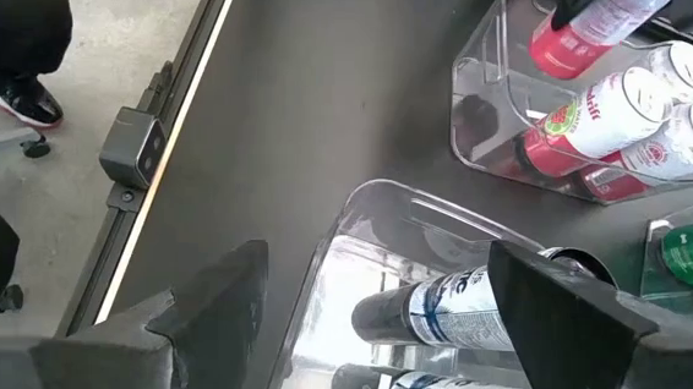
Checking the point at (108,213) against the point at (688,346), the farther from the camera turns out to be the point at (108,213).
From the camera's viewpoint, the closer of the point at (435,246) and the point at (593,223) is the point at (435,246).
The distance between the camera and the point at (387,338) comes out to 340 millimetres.
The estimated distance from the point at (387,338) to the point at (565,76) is 307 millimetres.
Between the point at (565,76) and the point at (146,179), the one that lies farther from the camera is the point at (565,76).
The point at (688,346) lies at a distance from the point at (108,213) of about 341 millimetres.
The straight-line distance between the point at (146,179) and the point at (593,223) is 462 millimetres.
